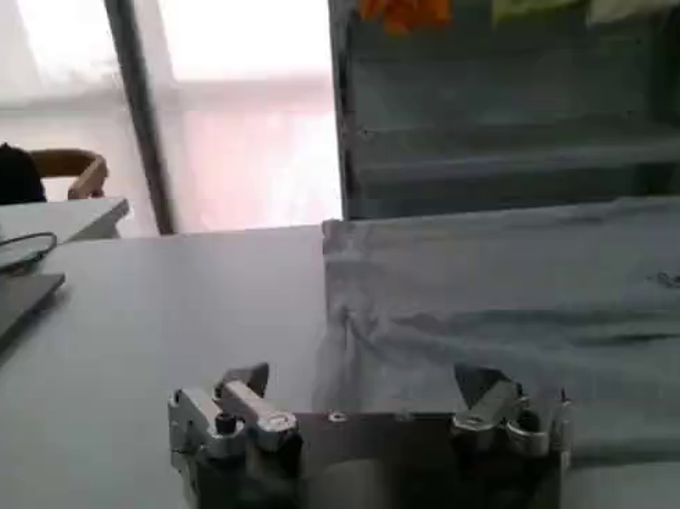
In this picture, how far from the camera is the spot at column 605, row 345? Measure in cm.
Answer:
Around 28.4 centimeters
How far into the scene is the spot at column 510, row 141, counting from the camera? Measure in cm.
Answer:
Around 117.6 centimeters
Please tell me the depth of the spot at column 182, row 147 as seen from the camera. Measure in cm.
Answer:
Around 162.5 centimeters
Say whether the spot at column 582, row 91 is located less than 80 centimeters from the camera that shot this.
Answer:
No
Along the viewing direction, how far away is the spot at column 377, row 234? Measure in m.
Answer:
Around 0.489 meters
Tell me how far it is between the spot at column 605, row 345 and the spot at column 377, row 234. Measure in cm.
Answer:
Around 25.3 centimeters
